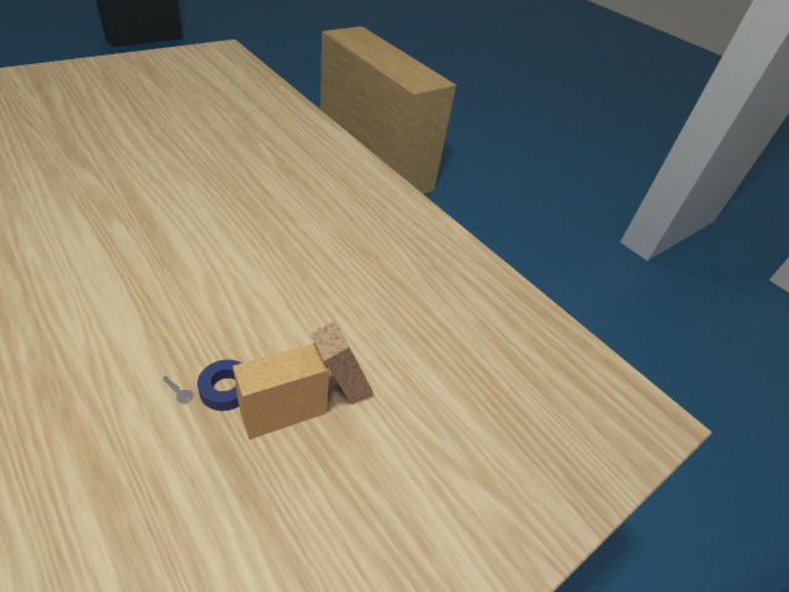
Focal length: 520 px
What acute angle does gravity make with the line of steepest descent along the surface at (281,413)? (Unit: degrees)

0

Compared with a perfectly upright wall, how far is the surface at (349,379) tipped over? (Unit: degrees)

0

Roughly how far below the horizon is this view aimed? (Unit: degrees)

45

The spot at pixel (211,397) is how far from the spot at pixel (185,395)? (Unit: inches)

1.6

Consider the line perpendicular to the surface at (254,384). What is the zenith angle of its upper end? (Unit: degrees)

1

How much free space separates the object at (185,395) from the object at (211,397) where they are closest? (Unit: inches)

0.3

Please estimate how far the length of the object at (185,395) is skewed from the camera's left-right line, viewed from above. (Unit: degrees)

30

